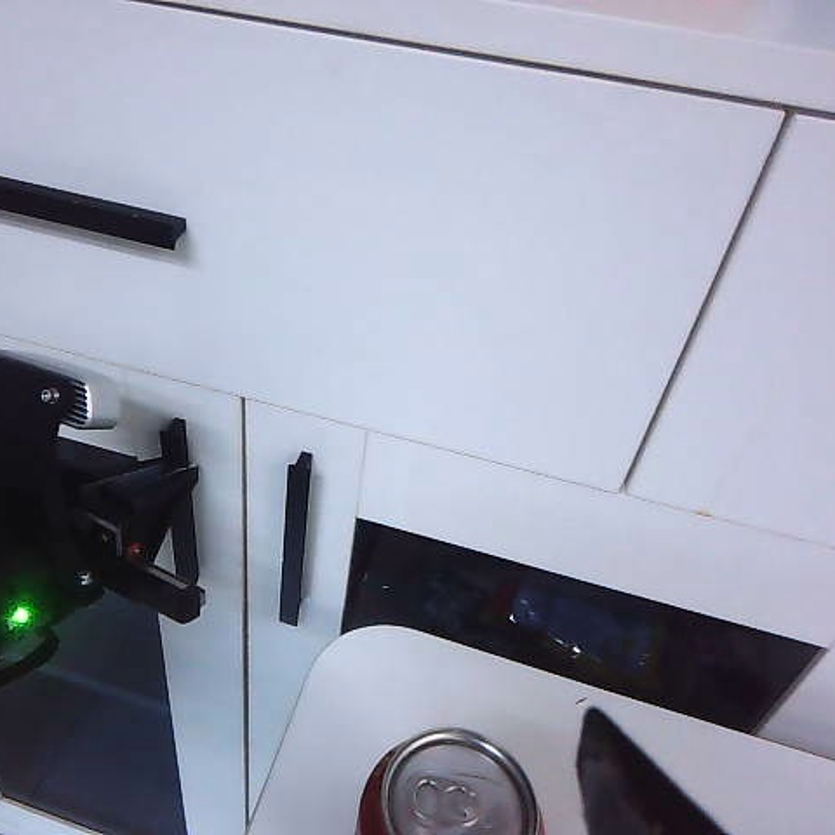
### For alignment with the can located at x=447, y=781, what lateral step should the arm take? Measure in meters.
Best guess: 0.046 meters to the right.

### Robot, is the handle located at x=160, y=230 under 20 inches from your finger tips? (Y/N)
Y

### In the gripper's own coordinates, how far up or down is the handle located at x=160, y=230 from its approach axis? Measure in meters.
Shift 0.033 meters down.

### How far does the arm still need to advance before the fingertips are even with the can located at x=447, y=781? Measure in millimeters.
About 107 millimeters along the axis.

